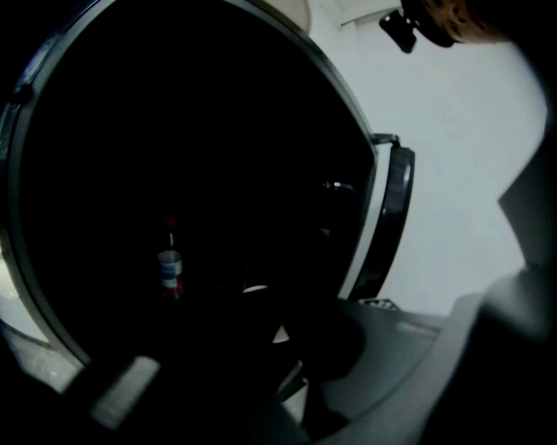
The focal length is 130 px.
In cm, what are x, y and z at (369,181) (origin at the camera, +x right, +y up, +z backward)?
(15.1, 7.0, -19.2)

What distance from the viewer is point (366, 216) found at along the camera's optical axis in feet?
0.683

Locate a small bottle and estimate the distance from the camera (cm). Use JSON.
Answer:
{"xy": [170, 270], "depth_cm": 24.1}

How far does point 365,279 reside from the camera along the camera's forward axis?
200 mm

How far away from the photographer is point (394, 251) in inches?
6.74

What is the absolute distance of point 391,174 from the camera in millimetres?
173

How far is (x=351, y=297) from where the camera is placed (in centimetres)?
21.4

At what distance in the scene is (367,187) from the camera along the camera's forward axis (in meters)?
0.194

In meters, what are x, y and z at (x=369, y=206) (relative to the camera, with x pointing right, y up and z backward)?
(0.155, 0.028, -0.201)

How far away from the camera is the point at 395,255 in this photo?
0.172 meters

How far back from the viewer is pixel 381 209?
0.186 metres

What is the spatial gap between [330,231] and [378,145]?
18.3 centimetres
